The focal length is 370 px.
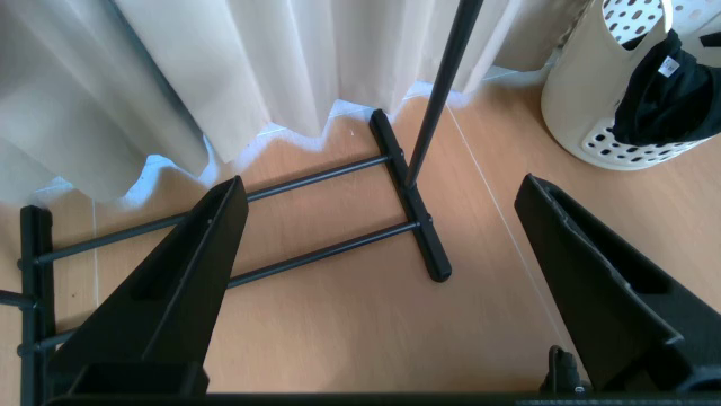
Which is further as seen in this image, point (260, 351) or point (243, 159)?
point (243, 159)

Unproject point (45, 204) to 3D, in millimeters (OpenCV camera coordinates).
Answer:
(-663, 3, 782)

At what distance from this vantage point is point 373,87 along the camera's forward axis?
0.784 metres

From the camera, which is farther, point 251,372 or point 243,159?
point 243,159

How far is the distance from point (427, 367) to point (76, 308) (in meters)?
0.682

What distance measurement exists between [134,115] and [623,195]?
100.6cm

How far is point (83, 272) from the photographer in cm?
73.5

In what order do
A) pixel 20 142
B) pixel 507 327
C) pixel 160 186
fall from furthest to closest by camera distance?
1. pixel 160 186
2. pixel 507 327
3. pixel 20 142

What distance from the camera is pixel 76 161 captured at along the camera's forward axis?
638 mm

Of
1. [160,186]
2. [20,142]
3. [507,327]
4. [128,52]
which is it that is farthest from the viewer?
[160,186]

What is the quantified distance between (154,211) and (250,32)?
17.25 inches

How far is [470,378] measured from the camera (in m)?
0.670

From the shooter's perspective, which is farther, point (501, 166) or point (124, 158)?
point (501, 166)

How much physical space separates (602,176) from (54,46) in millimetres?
1049

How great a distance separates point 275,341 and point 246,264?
0.161 m

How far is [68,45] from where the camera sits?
1.676 feet

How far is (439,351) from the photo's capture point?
0.687 metres

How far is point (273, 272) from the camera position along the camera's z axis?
724 millimetres

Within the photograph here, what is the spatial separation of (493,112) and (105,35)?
0.789m

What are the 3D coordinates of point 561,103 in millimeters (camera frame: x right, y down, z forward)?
(446, -218, 794)

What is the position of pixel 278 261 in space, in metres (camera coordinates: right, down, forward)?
(-0.156, 0.116, 0.746)

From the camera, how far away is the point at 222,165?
0.824 m

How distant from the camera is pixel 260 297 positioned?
71.8 cm
